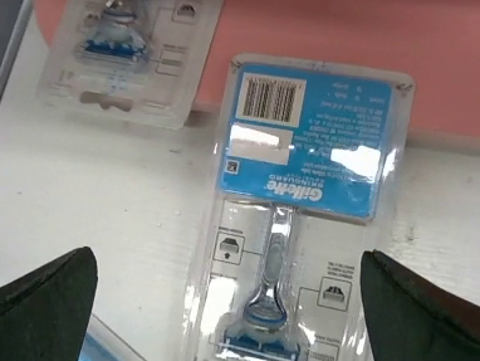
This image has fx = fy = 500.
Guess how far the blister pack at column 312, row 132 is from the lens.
10.1 inches
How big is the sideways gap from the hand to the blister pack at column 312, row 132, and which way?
right 1.5 inches
